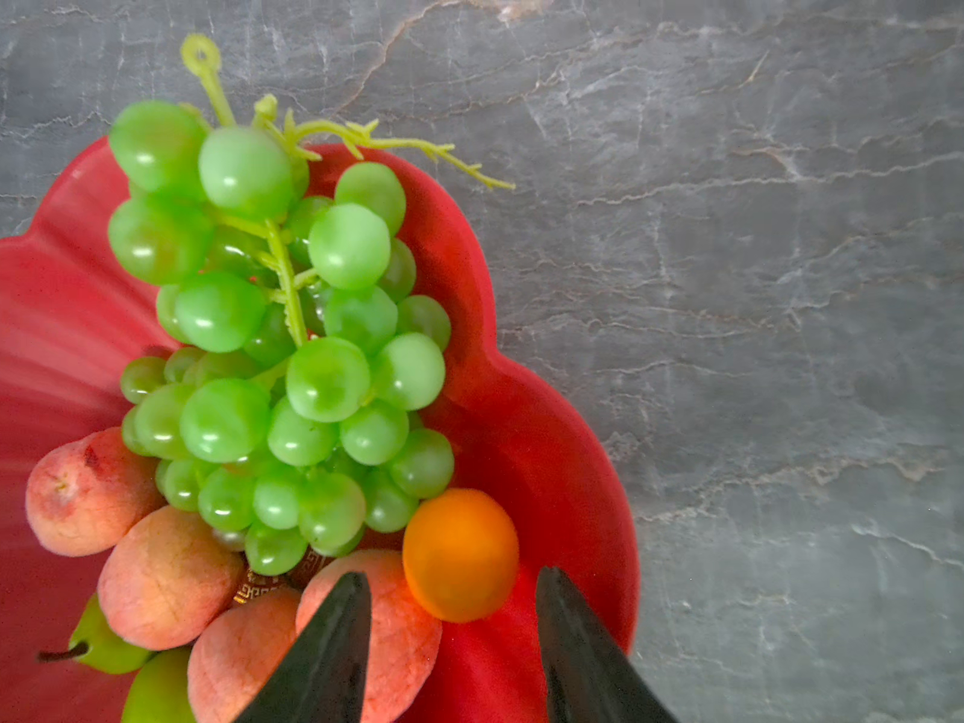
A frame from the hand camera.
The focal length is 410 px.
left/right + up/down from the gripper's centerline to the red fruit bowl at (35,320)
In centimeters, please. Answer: left 16.0 cm; up 3.2 cm
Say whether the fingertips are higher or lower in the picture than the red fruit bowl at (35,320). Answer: lower
